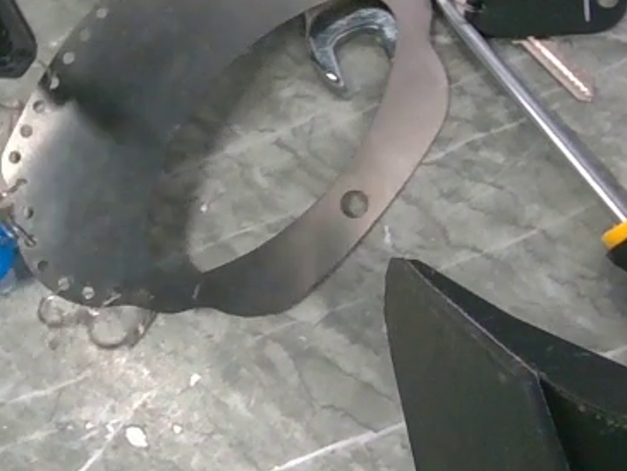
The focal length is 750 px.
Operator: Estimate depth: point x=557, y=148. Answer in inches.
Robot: 9.4
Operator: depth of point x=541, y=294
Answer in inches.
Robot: 9.4
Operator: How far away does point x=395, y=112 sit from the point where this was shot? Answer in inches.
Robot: 9.9
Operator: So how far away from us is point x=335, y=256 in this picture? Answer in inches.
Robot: 9.9
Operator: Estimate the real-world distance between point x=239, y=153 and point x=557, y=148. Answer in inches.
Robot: 4.0
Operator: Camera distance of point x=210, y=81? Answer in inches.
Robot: 10.0
